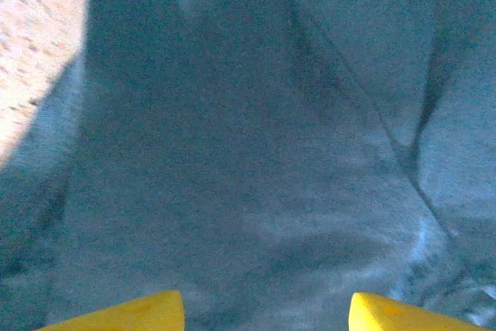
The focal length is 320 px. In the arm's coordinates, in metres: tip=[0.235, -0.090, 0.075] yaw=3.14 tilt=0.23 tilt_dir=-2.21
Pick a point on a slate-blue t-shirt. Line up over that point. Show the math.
Slate-blue t-shirt: at (245, 159)
Spot straight below the gripper: (248, 225)
Offset right in the image ≈ -0.001 m
Offset up in the image ≈ 0.032 m
Image right, in the arm's axes = (cos(yaw), sin(yaw)) = (cos(3.14), sin(3.14)) = (-1.000, 0.002)
Image up, in the arm's axes = (-sin(yaw), cos(yaw)) = (-0.002, -1.000)
Move = offset right · image right + offset up · image up = -0.001 · (-1.000, 0.002) + 0.032 · (-0.002, -1.000) = (0.001, -0.032) m
New position = tip + move = (0.235, -0.090) + (0.001, -0.032) = (0.236, -0.122) m
Length of the move = √(0.001² + (-0.032)²) = 0.032 m
Lined up already (within 0.02 m)? 0.032 ≥ 0.02, so no
